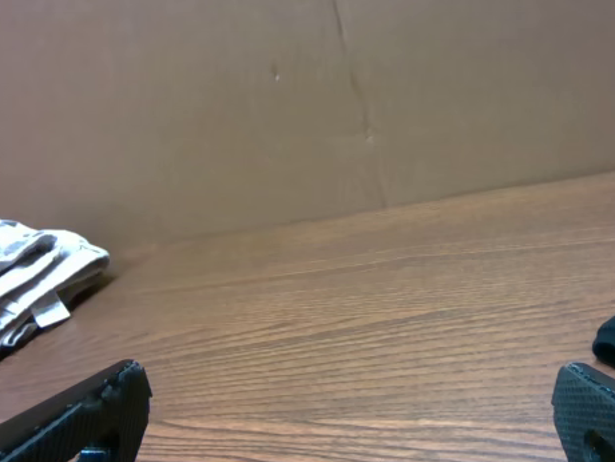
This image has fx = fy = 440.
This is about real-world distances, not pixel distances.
The straight-line distance between the spot at pixel (439, 168) and the spot at pixel (576, 228) is 20.0 centimetres.
Seen from the camera, of the spot at pixel (416, 445) and the spot at pixel (436, 241) the further one is the spot at pixel (436, 241).
Looking at the spot at pixel (576, 228) and the spot at pixel (415, 225), the one further back is the spot at pixel (415, 225).
Of the spot at pixel (439, 168) and the spot at pixel (125, 354), the one with the larger depth is the spot at pixel (439, 168).
Along the camera's viewing axis, the spot at pixel (424, 6) is 48.7 centimetres out.
The spot at pixel (125, 354) and the spot at pixel (415, 225) are 37.6 centimetres apart.
